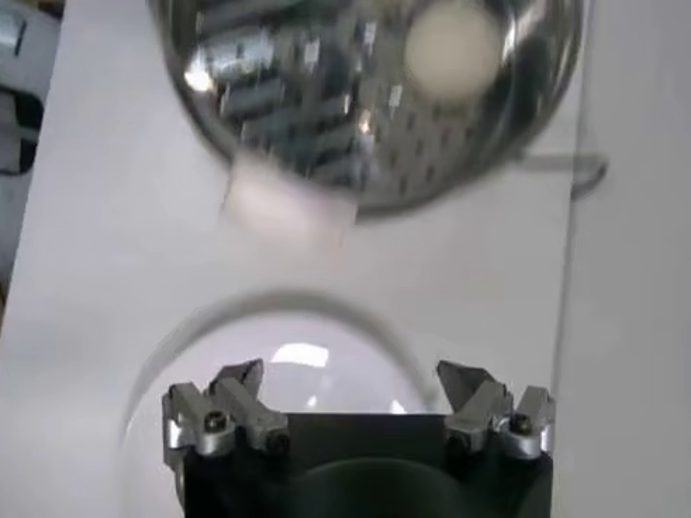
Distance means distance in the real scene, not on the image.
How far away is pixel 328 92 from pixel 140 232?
0.242 metres

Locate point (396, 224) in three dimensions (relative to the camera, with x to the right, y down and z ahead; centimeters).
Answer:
(5.6, -3.8, 52.1)

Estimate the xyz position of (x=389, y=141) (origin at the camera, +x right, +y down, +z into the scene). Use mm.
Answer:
(34, -92, 370)

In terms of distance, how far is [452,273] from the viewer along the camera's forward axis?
0.531 m

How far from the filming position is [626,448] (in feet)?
1.846

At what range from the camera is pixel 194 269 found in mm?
472

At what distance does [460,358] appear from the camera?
1.726 ft

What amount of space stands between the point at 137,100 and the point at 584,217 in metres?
0.526

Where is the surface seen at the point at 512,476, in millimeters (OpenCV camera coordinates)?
(49, 64, 138)

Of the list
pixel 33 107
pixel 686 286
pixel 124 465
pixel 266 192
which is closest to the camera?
pixel 266 192

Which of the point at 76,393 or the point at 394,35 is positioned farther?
the point at 76,393

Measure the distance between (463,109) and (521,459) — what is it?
0.305m

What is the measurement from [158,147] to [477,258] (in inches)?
14.48

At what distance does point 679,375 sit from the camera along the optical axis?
23.05 inches

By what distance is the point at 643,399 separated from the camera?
57.3 centimetres

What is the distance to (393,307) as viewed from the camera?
514 mm

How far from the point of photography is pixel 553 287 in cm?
55.8

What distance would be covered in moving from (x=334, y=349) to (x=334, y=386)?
0.128 ft

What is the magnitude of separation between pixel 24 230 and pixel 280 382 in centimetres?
29.2

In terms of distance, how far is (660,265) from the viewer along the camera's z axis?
591 mm

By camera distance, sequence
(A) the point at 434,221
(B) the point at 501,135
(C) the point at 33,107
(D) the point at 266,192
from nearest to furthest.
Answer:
(D) the point at 266,192 → (B) the point at 501,135 → (A) the point at 434,221 → (C) the point at 33,107

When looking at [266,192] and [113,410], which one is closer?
[266,192]
